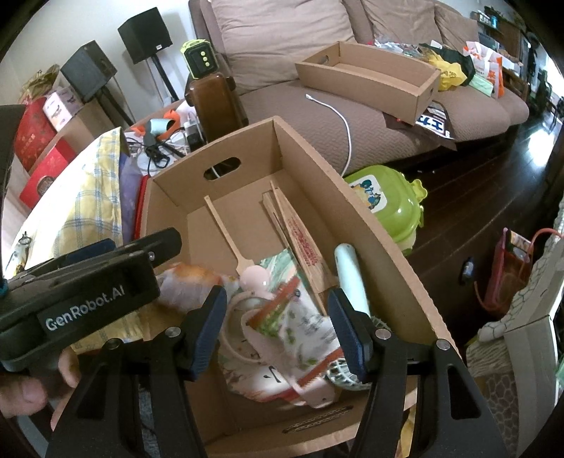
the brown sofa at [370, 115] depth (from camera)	43 cm.
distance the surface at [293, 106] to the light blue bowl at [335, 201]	Not in view.
